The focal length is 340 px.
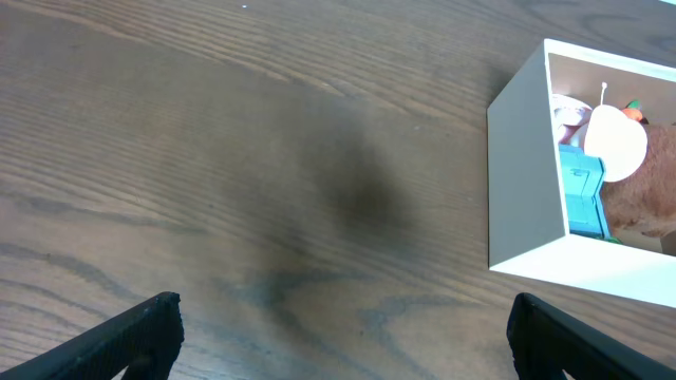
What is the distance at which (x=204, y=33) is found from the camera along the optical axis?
38.5 cm

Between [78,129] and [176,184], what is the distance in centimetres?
11.1

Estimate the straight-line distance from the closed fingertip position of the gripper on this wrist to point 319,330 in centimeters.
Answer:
19.4

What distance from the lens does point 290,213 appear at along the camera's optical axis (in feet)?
1.015

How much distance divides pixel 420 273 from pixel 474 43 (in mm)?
308

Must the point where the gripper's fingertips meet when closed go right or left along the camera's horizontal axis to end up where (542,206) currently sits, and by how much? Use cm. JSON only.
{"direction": "right", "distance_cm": 14.9}

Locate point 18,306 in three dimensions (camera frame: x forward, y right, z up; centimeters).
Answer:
(25.3, -24.0, -8.6)

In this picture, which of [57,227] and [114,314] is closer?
[114,314]

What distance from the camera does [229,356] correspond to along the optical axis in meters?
0.257

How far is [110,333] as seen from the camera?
7.2cm

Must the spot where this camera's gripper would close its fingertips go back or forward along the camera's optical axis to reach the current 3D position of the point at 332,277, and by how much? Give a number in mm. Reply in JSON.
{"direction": "forward", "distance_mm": 196}

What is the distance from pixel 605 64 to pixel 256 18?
363mm

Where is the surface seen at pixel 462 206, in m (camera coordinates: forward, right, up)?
(0.334, 0.118, -0.015)

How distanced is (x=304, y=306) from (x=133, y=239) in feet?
0.502

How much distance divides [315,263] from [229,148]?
0.452 ft

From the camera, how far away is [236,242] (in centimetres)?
29.3

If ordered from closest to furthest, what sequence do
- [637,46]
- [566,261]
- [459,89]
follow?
[566,261], [459,89], [637,46]

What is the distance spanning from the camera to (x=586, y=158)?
278 mm

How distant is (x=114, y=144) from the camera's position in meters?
0.316

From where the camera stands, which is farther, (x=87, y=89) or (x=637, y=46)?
(x=637, y=46)

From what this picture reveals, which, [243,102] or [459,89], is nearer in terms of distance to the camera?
[243,102]

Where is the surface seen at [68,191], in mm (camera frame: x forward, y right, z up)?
(292, -235, -1)

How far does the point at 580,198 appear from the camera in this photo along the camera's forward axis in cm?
27.8

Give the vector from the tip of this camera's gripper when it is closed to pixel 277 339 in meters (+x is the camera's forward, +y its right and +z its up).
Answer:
(0.171, -0.048, -0.082)

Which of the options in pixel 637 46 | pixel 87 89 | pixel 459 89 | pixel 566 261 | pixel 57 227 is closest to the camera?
pixel 566 261

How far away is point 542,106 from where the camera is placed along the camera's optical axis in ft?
0.900

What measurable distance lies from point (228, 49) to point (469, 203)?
1.004 ft
